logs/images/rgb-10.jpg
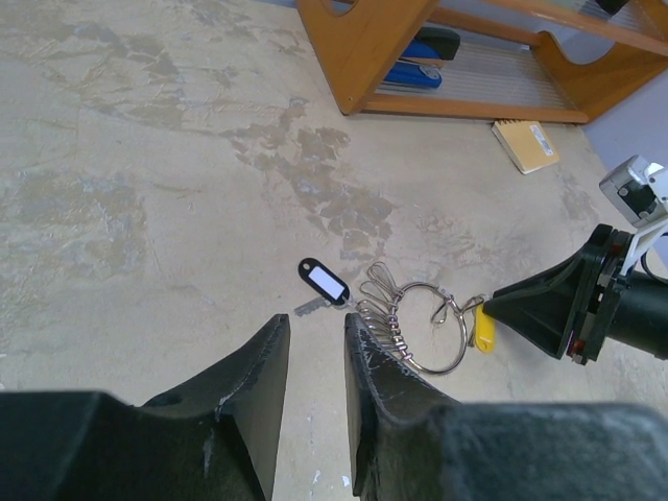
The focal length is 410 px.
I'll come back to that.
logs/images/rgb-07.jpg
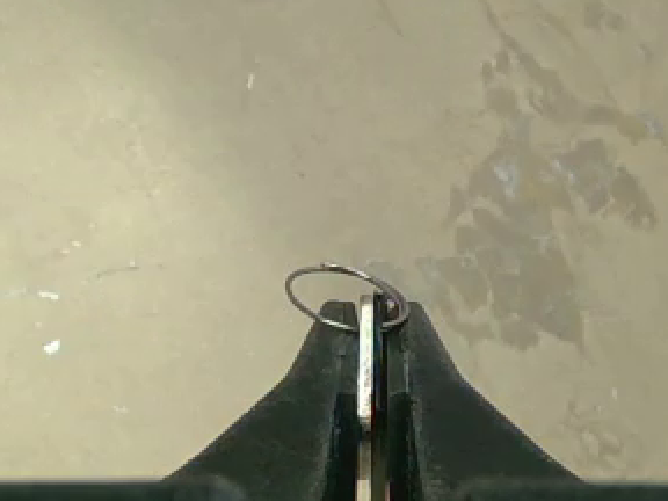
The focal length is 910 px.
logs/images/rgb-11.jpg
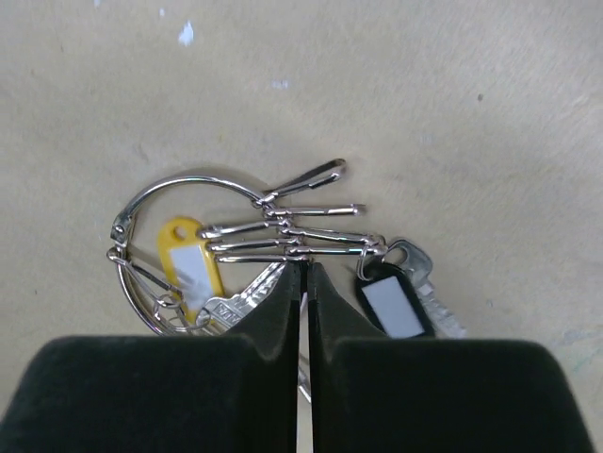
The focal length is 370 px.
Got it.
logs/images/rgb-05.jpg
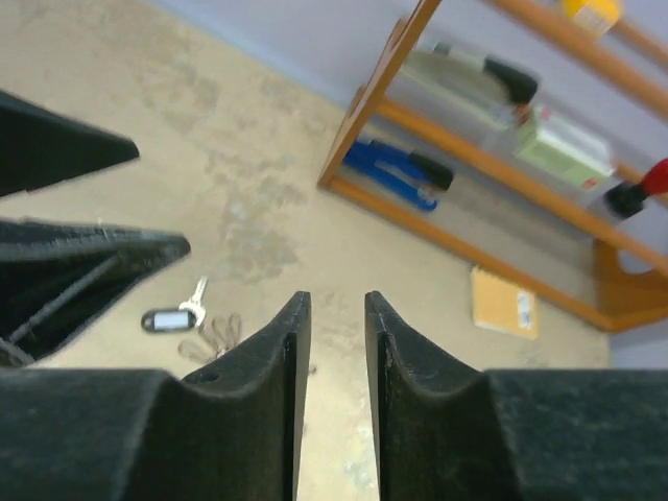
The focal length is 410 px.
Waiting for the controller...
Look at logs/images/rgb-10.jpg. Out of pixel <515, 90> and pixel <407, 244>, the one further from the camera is pixel <515, 90>.
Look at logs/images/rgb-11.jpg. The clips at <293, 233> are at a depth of 14.5 centimeters.
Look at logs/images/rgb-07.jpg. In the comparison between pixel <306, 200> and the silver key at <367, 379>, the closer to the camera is the silver key at <367, 379>.
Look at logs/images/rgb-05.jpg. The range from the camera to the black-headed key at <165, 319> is 38.7 centimeters.
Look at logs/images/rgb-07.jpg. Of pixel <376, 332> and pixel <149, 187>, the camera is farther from pixel <149, 187>.
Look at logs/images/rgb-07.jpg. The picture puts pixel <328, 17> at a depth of 47.1 centimeters.
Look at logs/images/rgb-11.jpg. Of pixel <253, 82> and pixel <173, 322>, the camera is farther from pixel <173, 322>.
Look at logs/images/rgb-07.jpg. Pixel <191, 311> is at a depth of 40.1 centimeters.
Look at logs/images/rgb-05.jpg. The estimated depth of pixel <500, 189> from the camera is 67.0 centimeters.
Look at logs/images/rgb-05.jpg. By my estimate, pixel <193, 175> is 46.8 centimeters from the camera.
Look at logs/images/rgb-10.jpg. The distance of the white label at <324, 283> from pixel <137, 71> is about 23.7 centimeters.
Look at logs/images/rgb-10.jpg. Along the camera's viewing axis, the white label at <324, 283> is 33.1 centimeters out.
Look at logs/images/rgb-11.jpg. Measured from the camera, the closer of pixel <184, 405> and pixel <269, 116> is pixel <184, 405>.
